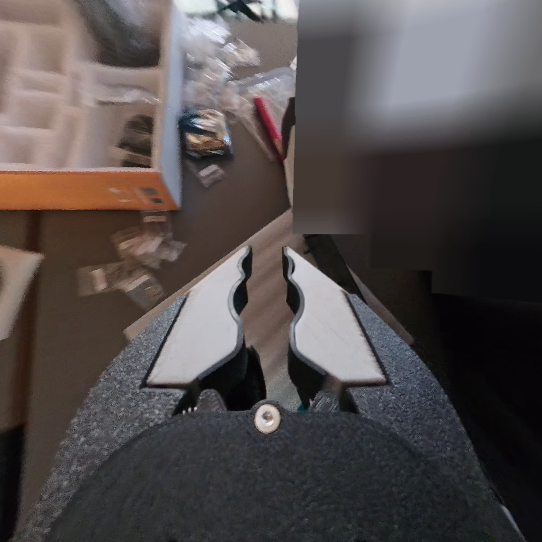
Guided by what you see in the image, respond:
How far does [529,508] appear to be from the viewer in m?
0.255

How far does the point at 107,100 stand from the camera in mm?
359

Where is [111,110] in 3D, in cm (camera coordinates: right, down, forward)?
(-24.9, -25.0, 35.6)

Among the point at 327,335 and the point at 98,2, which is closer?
the point at 327,335

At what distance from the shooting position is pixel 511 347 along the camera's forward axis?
0.908ft

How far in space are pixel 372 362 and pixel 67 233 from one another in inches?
16.86

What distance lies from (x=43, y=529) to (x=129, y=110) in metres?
0.482

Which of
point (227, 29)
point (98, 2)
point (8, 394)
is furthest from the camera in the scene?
point (227, 29)

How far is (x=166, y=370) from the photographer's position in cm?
6.6

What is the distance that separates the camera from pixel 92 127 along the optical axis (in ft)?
1.108

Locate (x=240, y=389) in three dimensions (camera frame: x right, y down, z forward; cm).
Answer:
(-3.9, 15.8, 30.1)

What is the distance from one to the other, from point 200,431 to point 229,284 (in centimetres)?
5.9

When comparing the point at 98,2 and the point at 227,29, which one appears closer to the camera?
the point at 98,2

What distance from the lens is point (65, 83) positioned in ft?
1.083

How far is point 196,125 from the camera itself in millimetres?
377

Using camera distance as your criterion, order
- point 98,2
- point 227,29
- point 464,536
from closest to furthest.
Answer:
point 464,536, point 98,2, point 227,29

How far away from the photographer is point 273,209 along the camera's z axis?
1.240 feet

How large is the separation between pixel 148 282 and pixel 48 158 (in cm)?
21.4

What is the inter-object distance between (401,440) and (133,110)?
1.641 ft

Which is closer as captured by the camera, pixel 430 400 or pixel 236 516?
pixel 236 516

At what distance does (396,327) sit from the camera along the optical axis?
348 millimetres

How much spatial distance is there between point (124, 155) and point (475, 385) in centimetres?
60.7

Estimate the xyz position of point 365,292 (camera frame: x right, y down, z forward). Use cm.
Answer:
(14.9, 3.5, 35.8)
